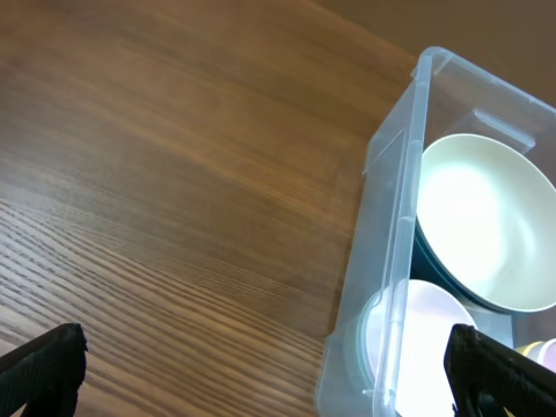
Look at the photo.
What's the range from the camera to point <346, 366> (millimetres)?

318 mm.

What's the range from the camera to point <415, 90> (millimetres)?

366 mm.

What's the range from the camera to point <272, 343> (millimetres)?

342 mm.

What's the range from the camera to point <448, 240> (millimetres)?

425 mm.

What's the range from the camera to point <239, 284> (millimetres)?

357 mm.

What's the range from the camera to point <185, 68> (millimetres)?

456 mm.

